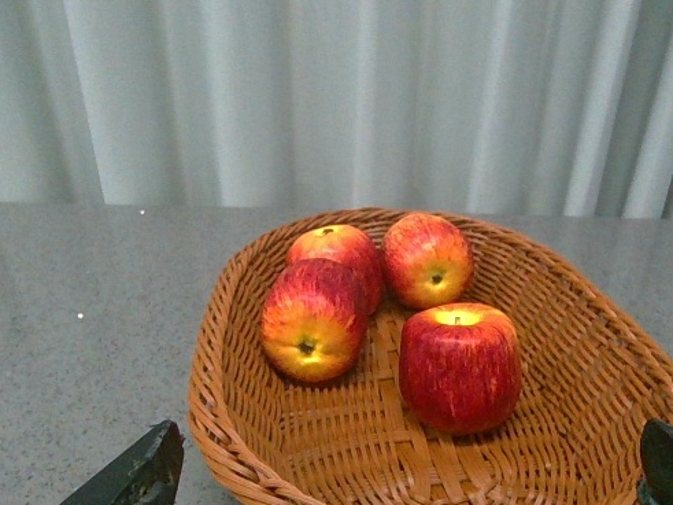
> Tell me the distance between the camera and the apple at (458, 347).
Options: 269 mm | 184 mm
269 mm
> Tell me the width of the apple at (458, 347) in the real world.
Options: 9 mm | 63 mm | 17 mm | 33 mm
63 mm
